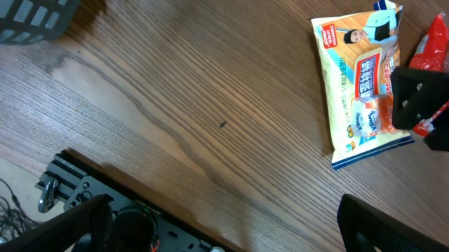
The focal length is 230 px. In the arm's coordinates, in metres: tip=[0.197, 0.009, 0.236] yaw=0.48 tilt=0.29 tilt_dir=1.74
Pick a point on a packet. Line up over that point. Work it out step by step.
Packet: pixel (356, 37)
Where the gripper would land: (209, 118)
Error right in the image: about 0.185 m
Error up in the image: about 0.111 m
Image right, in the arm's axes = (cos(yaw), sin(yaw)) = (cos(0.48), sin(0.48)) = (0.887, 0.462)
Image up, in the arm's axes = (-sin(yaw), cos(yaw)) = (-0.462, 0.887)
Move = error right * image right + error up * image up = 0.185 * (0.887, 0.462) + 0.111 * (-0.462, 0.887) = (0.113, 0.184) m
New position = tip + move = (0.197, 0.009) + (0.113, 0.184) = (0.310, 0.193) m
Distance to move = sqrt(0.113^2 + 0.184^2) = 0.216 m
Lined up before the move (within 0.02 m)? 0.216 >= 0.02, so no
